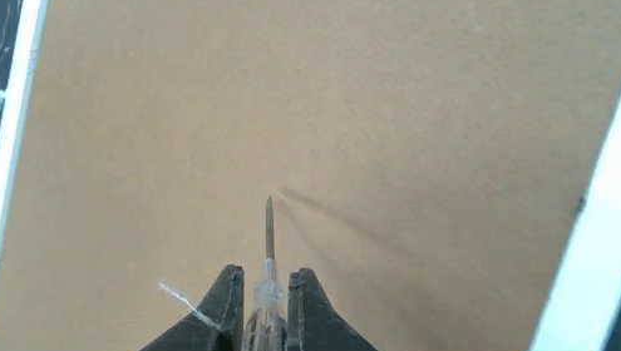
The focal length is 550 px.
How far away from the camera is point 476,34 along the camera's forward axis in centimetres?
19.2

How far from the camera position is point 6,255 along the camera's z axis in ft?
1.094

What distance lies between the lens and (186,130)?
0.261 meters

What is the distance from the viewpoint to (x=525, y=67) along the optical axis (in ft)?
0.598

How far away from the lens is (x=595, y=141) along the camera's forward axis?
17.0cm

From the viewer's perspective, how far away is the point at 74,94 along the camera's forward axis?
0.306 meters

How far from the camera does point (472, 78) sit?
0.191 m

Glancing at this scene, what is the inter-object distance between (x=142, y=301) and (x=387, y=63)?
166 millimetres

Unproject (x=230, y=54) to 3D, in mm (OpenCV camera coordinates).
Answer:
(-36, -54, 249)

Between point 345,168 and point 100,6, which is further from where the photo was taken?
point 100,6

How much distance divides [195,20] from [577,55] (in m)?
0.167

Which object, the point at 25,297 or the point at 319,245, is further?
the point at 25,297

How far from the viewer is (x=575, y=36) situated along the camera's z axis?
175mm

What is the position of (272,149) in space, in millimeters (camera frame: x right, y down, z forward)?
(-16, -11, 233)

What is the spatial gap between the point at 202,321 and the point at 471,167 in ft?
0.397

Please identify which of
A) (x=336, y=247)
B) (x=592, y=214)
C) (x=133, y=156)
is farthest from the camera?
(x=133, y=156)

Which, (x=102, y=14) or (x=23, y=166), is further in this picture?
(x=23, y=166)

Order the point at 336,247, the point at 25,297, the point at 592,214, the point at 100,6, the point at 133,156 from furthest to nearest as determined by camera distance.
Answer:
1. the point at 25,297
2. the point at 100,6
3. the point at 133,156
4. the point at 336,247
5. the point at 592,214

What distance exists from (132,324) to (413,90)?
18.1cm

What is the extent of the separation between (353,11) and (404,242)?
0.092 m

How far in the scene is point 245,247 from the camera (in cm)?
23.7

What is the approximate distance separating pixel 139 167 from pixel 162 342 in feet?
0.653

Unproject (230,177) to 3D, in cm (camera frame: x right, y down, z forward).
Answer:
(-3.6, 0.1, 24.4)
